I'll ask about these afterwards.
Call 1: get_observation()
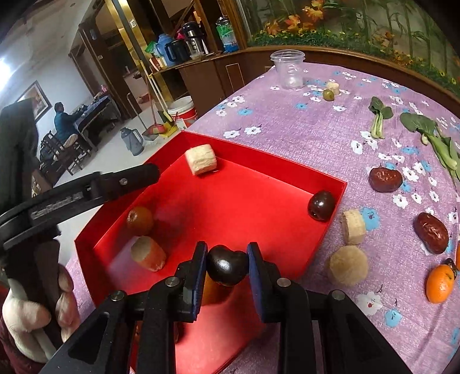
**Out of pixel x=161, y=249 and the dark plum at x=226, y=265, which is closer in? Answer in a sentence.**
It looks like the dark plum at x=226, y=265 is nearer.

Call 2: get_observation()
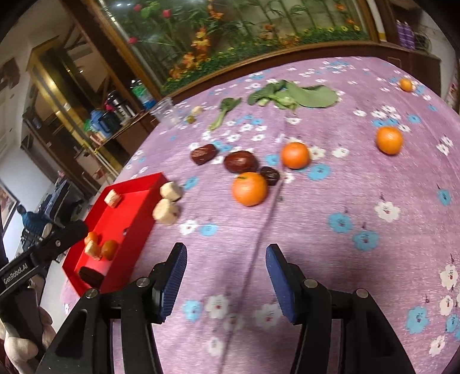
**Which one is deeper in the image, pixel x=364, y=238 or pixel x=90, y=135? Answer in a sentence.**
The farther one is pixel x=90, y=135.

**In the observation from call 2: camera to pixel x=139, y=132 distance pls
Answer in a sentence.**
I'd say 143.6 cm.

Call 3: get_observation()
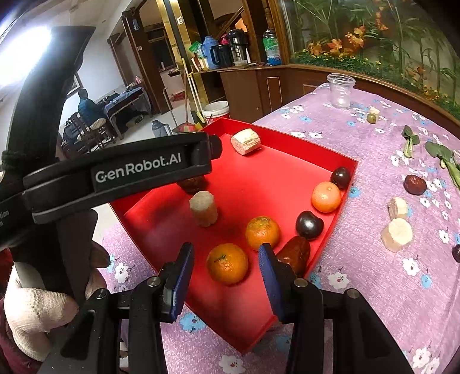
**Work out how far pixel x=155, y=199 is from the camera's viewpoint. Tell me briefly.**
23.9 cm.

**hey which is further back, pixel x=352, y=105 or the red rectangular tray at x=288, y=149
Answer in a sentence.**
The more distant is pixel x=352, y=105.

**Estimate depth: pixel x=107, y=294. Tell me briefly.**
5.8 cm, roughly.

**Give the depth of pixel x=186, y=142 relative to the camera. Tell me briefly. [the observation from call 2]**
Looks like 39.0 cm.

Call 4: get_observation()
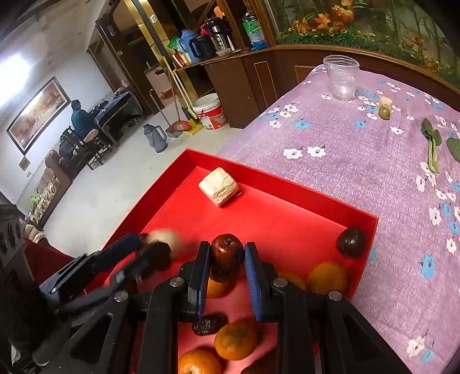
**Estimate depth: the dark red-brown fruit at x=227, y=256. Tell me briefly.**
Maybe 10.9 cm.

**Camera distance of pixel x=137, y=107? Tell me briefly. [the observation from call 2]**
Somewhere near 141.8 cm.

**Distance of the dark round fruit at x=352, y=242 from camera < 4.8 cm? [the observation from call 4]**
no

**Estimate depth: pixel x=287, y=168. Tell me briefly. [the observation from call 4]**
Approximately 22.5 cm.

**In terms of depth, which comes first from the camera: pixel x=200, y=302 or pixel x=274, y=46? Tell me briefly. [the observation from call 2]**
pixel x=200, y=302

